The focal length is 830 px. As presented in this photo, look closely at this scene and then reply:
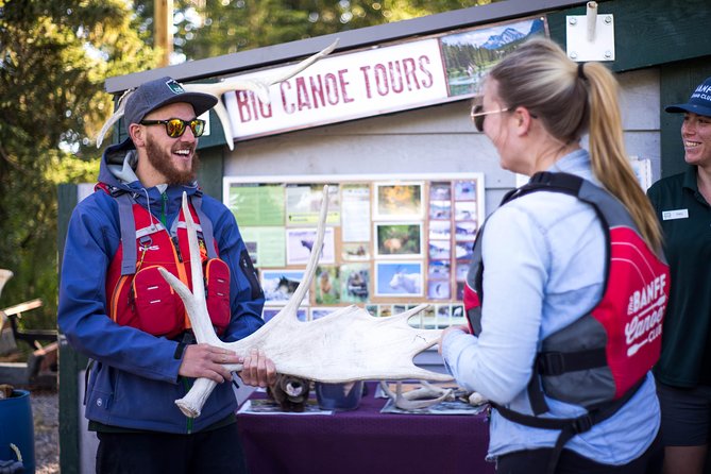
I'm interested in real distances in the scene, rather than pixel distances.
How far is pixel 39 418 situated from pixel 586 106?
8105 mm

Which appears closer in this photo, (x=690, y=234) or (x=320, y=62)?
(x=690, y=234)

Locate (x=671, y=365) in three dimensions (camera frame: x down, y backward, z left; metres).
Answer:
(0.54, -3.50, -1.33)

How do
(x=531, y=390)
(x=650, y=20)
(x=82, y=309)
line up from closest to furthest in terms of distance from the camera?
(x=531, y=390) → (x=82, y=309) → (x=650, y=20)

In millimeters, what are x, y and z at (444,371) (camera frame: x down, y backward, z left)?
(736, -4535, -489)

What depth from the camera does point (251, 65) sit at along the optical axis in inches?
173

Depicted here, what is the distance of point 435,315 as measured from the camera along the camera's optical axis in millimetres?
4539

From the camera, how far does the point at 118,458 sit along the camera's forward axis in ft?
8.95

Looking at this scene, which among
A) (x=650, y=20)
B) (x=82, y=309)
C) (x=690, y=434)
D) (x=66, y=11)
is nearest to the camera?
(x=82, y=309)

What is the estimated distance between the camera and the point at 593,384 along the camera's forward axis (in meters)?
1.84

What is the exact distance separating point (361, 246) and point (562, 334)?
276 centimetres

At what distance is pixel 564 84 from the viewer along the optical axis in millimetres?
1913

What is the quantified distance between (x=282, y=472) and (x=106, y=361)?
1594mm

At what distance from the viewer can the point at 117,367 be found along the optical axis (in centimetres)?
266

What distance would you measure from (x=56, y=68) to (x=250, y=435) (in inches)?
351

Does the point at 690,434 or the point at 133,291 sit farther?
the point at 690,434

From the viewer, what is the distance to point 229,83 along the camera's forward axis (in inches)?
173

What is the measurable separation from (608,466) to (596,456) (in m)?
0.04

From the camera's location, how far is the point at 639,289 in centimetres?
188

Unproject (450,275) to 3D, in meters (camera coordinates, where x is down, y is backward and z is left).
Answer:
(0.21, -4.54, -0.52)

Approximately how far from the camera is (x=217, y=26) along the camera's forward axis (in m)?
18.9

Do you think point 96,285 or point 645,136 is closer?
point 96,285

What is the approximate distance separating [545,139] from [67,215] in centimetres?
343
